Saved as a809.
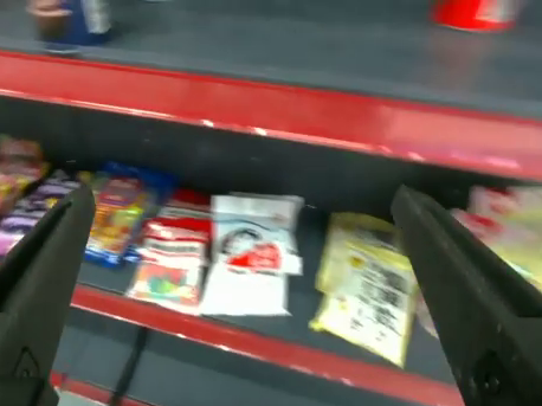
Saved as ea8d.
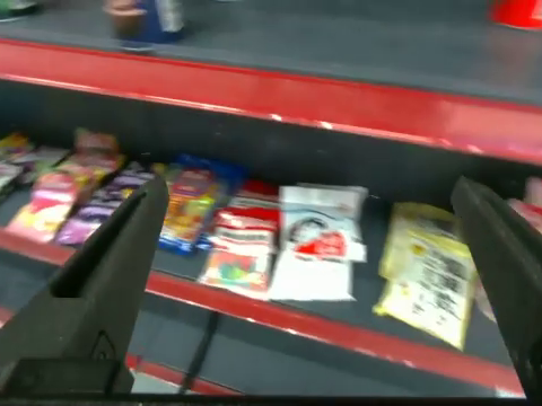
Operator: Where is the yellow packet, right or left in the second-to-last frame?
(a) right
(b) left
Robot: (a) right
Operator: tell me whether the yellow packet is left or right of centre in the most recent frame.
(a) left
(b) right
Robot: (b) right
